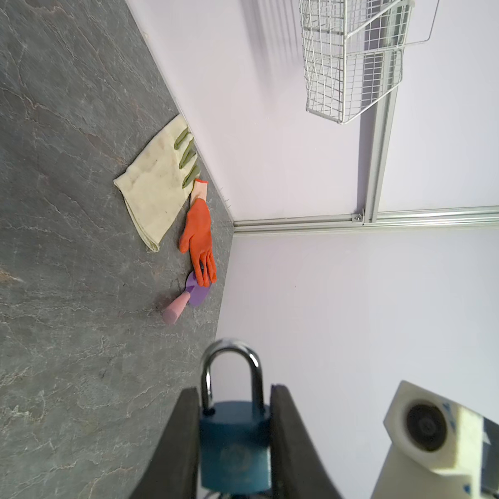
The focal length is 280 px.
Query: Which way in the frame, right or left, does the cream glove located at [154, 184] need to be nudged to align with the gripper?
Result: right
Query: To get the blue padlock onto the cream glove, is the required image direction down or up?
Result: up
Query: Which way across the photo must the blue padlock be dragged so that it reaches the cream glove? Answer right or left.
Result: left
Query: versus the cream glove, is the blue padlock farther or closer in camera depth?
Result: closer
